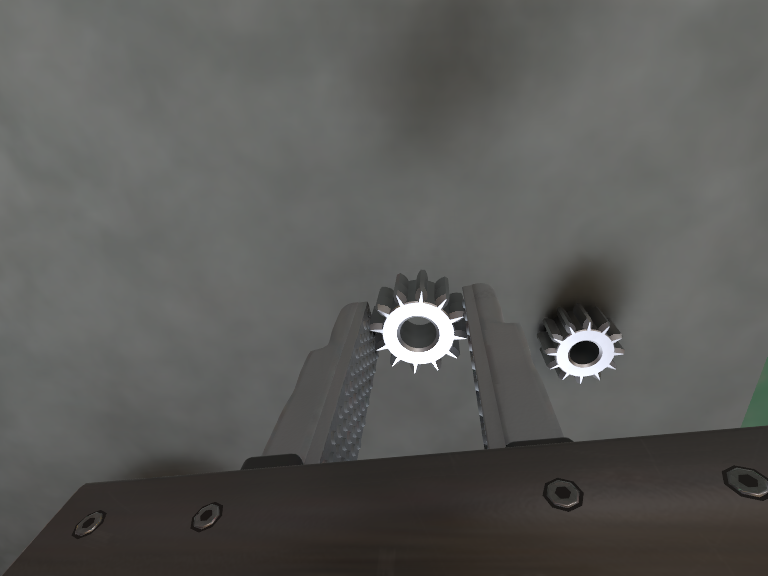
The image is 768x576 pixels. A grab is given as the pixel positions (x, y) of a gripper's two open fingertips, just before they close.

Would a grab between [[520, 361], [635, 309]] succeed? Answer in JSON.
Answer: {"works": true}

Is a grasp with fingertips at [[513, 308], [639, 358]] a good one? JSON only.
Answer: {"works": true}

